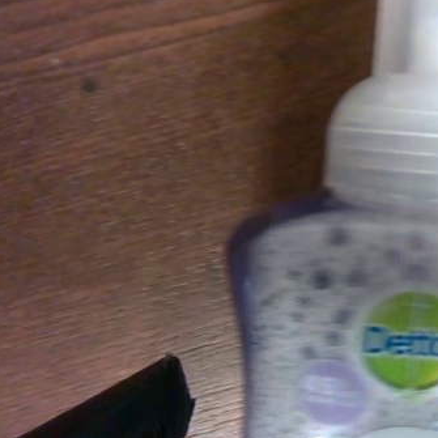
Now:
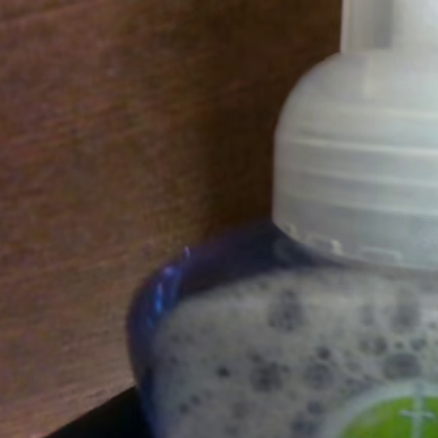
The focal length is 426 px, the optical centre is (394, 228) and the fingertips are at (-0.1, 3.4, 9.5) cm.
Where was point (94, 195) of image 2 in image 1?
[183, 180]
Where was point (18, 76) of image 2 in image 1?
[138, 92]
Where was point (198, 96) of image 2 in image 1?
[264, 106]
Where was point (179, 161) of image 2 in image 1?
[248, 154]
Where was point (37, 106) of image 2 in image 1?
[149, 113]
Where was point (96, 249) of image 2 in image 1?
[182, 220]
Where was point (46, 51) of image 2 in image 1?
[159, 74]
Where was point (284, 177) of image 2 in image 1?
[335, 153]
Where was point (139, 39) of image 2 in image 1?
[225, 66]
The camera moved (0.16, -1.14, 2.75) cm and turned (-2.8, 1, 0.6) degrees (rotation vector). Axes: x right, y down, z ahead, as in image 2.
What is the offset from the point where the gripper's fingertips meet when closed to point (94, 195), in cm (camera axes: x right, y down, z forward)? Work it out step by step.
Same point in image 1: (183, 180)
Lens distortion: small
With the camera's turn undone = (183, 180) rotated by (2.8, -1, -0.6) degrees = (172, 161)
Parallax in x = 172 - 94 = 78 px
Pixels from centre = 172 - 394 = -222 px
Depth = (focal length × move right - pixels from centre × move ahead) / parallax = (426 × 0.16 - (-222) × 2.75) / 78 = (68.16 - (-610.5)) / 78 = 678.66 / 78 = 8.7 cm
Right of the camera = (x - centre x) × depth / focal length = (94 - 394) × 8.7 / 426 = -6.1 cm
Down from the camera = (y - centre y) × depth / focal length = (195 - 228) × 8.7 / 426 = -0.7 cm
From the fingertips = (right, down, depth) - fingertips = (-6.1, -0.7, 8.7) - (-0.1, 3.4, 9.5) = (-6.0, -4.1, -0.8) cm
Between the fingers? no
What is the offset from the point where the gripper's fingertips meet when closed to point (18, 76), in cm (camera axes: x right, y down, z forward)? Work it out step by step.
Same point in image 1: (138, 92)
Lens distortion: small
With the camera's turn undone = (138, 92) rotated by (2.8, -1, -0.6) degrees = (122, 70)
Parallax in x = 122 - 18 = 104 px
Pixels from centre = 122 - 394 = -272 px
Depth = (focal length × move right - pixels from centre × move ahead) / parallax = (426 × 0.16 - (-272) × 2.75) / 104 = (68.16 - (-748)) / 104 = 816.16 / 104 = 7.8 cm
Right of the camera = (x - centre x) × depth / focal length = (18 - 394) × 7.8 / 426 = -6.9 cm
Down from the camera = (y - centre y) × depth / focal length = (76 - 228) × 7.8 / 426 = -2.8 cm
From the fingertips = (right, down, depth) - fingertips = (-6.9, -2.8, 7.8) - (-0.1, 3.4, 9.5) = (-6.8, -6.2, -1.7) cm
Between the fingers? no
